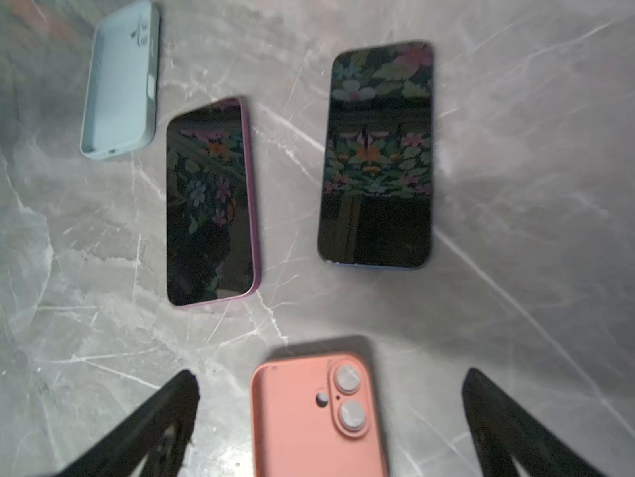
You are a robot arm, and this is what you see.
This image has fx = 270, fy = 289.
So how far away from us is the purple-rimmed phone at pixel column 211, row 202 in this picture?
roughly 0.203 metres
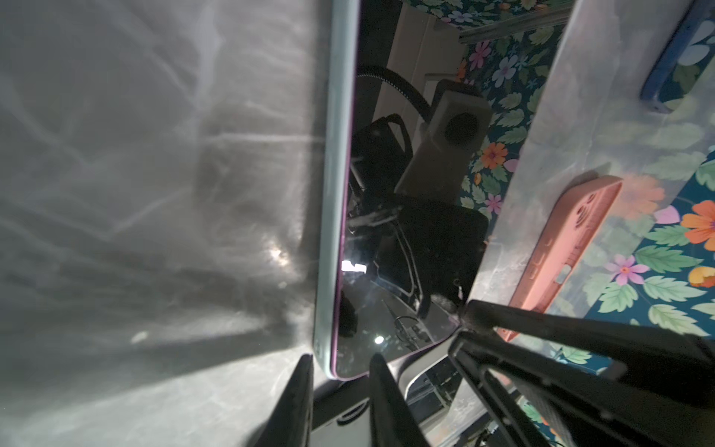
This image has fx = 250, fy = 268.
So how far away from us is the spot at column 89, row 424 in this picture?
roughly 0.072 metres
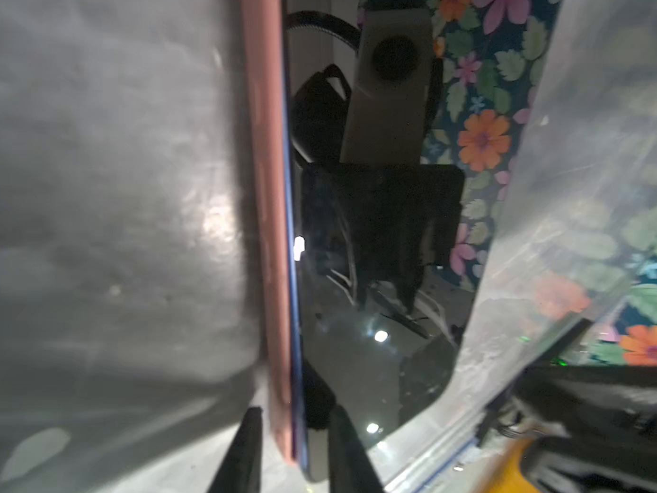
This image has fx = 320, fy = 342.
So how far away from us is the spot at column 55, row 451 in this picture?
roughly 0.061 metres
